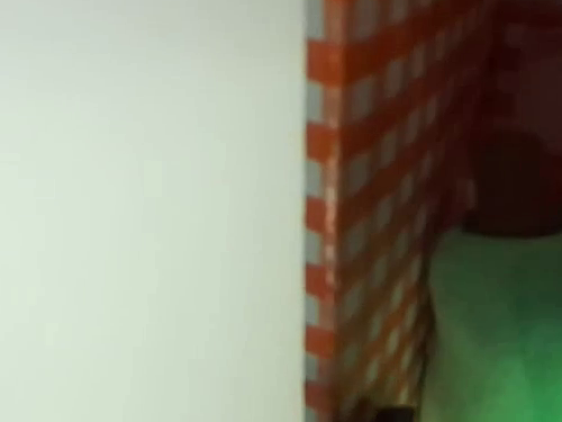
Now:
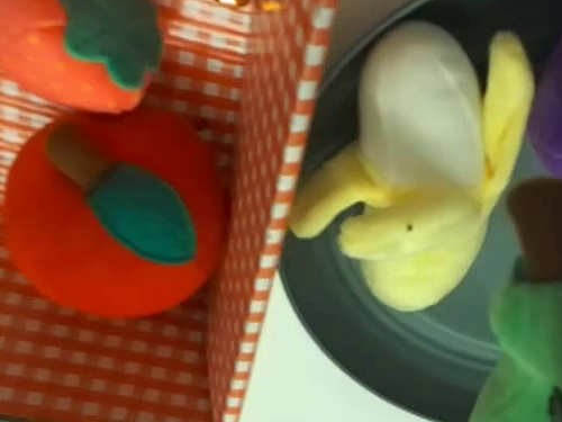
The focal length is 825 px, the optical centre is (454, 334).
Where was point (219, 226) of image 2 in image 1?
out of view
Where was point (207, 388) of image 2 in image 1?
out of view
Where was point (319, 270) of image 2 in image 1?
out of view
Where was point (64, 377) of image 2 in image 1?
out of view
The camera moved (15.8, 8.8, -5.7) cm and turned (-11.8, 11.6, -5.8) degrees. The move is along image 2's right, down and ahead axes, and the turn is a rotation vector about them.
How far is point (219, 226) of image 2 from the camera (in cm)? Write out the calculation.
In image 1: out of view, so can't triangulate
Depth by eye: about 30.8 cm
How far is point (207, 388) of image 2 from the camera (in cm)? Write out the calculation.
In image 1: out of view, so can't triangulate
Depth by eye: about 34.6 cm
